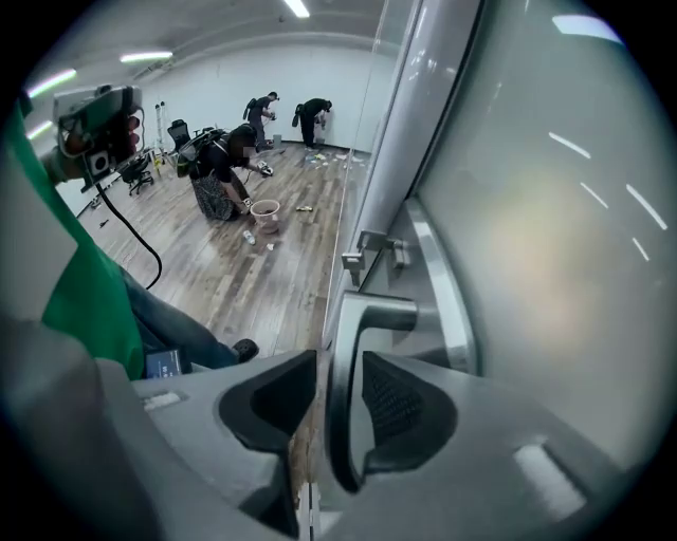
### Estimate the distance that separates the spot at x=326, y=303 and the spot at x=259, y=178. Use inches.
~85.2 in

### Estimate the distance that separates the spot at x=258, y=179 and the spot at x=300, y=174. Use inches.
~25.3 in

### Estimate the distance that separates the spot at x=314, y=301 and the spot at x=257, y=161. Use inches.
~115.2 in

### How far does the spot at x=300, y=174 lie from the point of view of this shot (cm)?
~222.5 cm

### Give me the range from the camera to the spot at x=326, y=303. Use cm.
~111.5 cm

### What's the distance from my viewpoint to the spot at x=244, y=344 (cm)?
~80.5 cm

